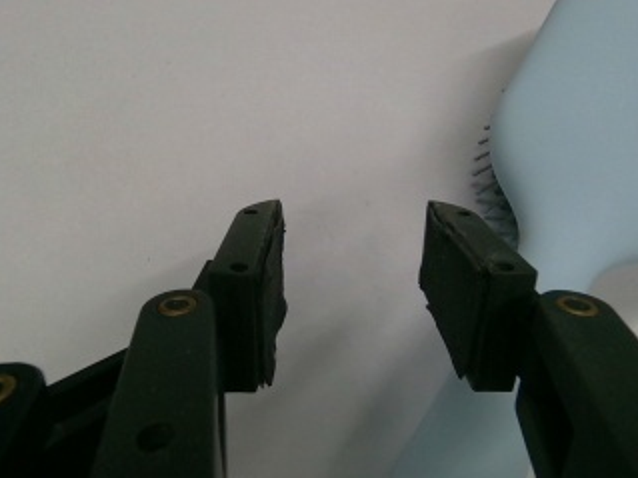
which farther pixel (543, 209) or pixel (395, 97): pixel (395, 97)
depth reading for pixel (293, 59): 18 centimeters
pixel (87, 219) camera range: 14 centimeters
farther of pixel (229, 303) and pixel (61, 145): pixel (61, 145)
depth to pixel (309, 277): 14 centimeters
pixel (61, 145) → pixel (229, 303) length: 12 centimeters
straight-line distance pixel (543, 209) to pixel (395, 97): 8 centimeters
